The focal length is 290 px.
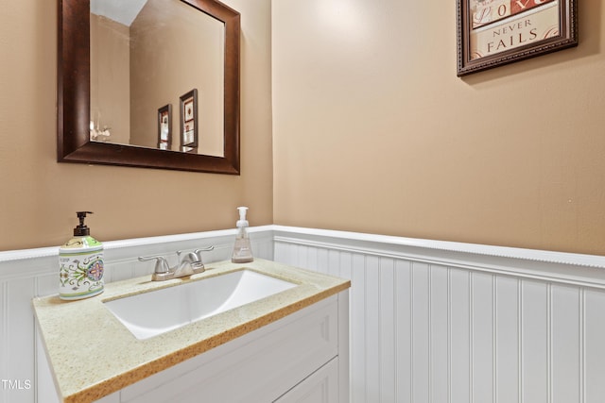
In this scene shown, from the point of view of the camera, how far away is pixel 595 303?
2.18 feet

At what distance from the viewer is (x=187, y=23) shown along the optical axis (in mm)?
1080

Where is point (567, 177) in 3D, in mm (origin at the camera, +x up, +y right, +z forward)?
(57, 640, 708)

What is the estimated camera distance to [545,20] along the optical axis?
0.72 meters

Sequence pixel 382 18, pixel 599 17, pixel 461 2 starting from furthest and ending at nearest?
pixel 382 18
pixel 461 2
pixel 599 17

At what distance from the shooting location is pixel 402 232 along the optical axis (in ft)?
3.22

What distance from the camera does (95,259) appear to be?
733mm

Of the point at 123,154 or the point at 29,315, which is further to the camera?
the point at 123,154

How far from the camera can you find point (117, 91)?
0.89 meters

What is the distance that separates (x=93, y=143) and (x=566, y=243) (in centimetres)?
127

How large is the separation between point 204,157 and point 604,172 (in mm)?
1147

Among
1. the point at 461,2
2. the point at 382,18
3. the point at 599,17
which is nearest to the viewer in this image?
the point at 599,17

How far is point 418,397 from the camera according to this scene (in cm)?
92

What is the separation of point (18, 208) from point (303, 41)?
1.13 meters

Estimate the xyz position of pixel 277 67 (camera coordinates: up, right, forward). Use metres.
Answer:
(0.62, -0.12, 1.36)

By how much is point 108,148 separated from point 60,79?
203 mm

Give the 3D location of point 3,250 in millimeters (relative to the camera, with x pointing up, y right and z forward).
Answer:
(-121, -738, 724)

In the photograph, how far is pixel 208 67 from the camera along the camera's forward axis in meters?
1.13

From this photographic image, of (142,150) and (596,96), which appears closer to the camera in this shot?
(596,96)

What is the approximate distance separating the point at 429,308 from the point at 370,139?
0.59m

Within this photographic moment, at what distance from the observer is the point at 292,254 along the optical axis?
127cm

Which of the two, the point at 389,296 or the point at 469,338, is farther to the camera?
the point at 389,296

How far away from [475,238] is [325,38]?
0.92 metres
